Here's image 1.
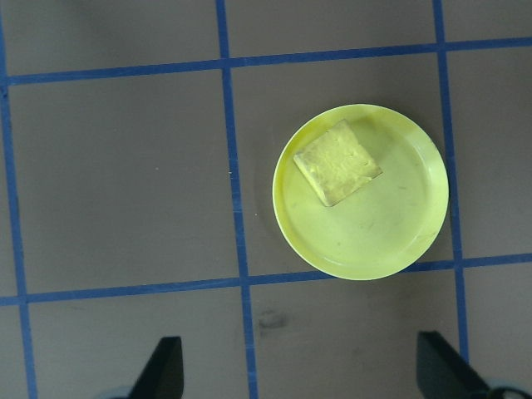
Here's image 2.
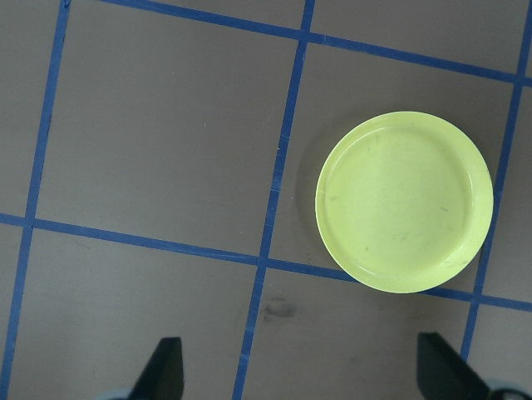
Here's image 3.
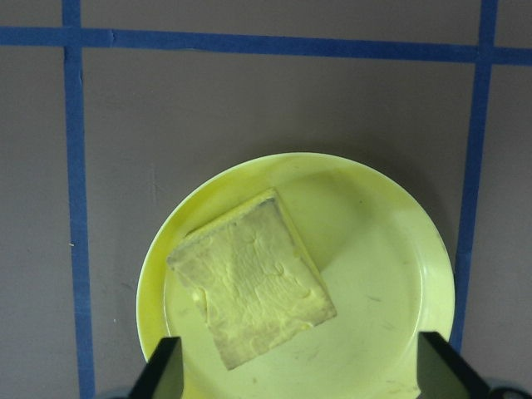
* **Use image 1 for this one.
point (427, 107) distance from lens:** 41.6 cm.
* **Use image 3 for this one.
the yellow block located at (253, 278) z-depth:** 17.5 cm.
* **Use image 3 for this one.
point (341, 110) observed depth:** 22.3 cm.
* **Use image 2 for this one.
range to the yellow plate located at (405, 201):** 40.4 cm.
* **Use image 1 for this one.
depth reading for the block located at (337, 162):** 35.9 cm.
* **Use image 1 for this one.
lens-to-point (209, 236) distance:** 41.8 cm.
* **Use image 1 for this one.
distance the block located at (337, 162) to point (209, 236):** 16.0 cm.
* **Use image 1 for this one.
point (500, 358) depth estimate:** 42.7 cm.
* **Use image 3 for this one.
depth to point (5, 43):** 20.9 cm.
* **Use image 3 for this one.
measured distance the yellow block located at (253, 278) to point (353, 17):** 15.4 cm.
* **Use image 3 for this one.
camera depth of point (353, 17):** 21.5 cm.
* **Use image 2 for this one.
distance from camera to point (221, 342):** 40.8 cm.
